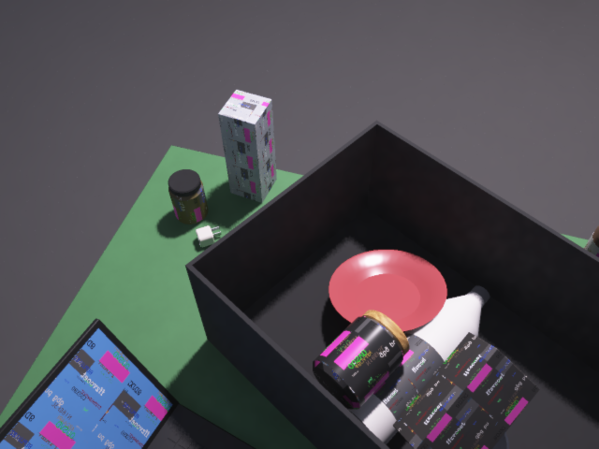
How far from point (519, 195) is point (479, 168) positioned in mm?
163

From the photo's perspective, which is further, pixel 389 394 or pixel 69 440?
pixel 389 394

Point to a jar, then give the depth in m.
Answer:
(360, 358), 0.763 m

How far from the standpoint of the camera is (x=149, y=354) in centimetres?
94.9

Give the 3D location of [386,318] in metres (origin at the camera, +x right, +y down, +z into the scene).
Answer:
(0.118, 0.128, 0.797)

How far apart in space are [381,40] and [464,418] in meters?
2.042

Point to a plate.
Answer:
[388,287]

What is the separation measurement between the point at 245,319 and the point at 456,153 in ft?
4.940

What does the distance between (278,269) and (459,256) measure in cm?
31.1

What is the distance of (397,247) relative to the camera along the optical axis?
107.0 cm

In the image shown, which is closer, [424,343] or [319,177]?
[424,343]

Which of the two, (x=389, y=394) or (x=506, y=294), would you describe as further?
(x=506, y=294)

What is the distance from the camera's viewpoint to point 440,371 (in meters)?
0.745

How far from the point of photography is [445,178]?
0.912 meters

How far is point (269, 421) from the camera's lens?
34.65 inches

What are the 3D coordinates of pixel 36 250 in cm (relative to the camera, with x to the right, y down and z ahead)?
(-82.3, 8.0, 182.5)

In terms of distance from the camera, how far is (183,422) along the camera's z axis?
34.20 inches

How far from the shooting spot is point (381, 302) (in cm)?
94.3

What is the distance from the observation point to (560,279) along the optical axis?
858 millimetres
